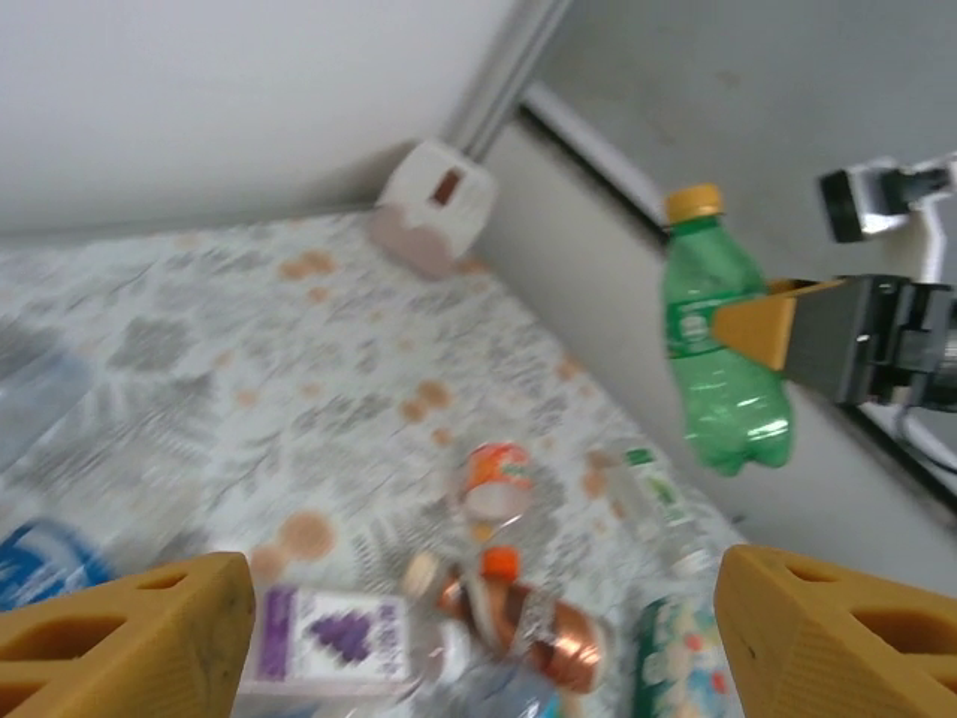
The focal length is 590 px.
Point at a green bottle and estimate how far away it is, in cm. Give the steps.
Position in the image: (739, 419)
Opposite edges: (689, 189), (746, 461)
Size in the image = sqrt((746 - 689)^2 + (461 - 189)^2) = 278 px
Real size ≈ 15.3 cm
Distance = focal length * real size / size in the image = 590 * 15.3 / 278 = 32.5 cm
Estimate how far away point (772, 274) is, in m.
0.74
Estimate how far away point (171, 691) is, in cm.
7.2
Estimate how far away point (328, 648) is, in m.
0.36
